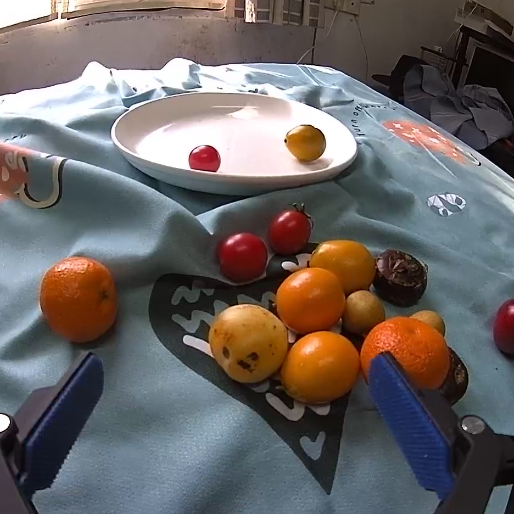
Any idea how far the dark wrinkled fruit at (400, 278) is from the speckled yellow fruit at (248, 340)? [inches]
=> 5 in
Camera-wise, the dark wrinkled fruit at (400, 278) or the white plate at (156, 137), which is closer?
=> the dark wrinkled fruit
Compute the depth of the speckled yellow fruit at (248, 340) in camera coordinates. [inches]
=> 6 in
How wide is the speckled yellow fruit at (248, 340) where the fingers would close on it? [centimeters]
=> 4 cm
